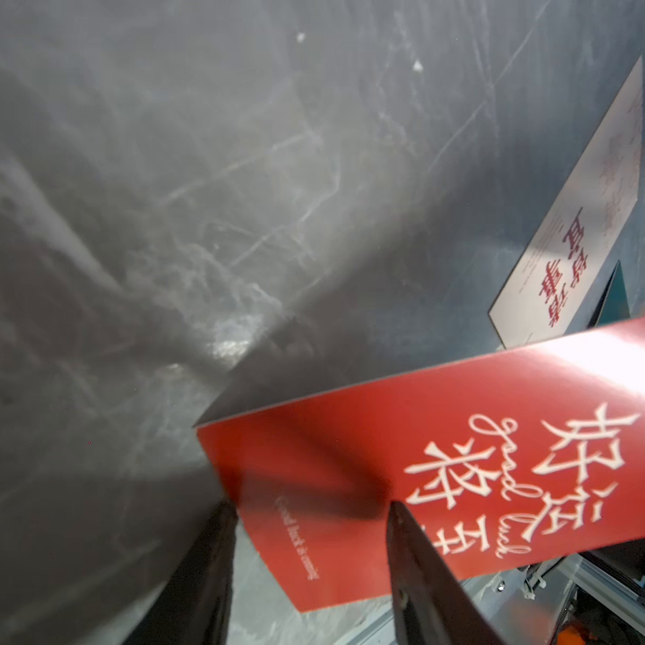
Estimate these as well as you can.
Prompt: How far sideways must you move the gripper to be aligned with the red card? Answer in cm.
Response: 7.0 to the right

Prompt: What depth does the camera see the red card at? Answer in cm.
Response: 9.5

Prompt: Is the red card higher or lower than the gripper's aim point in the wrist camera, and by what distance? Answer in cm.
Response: 1.8 up

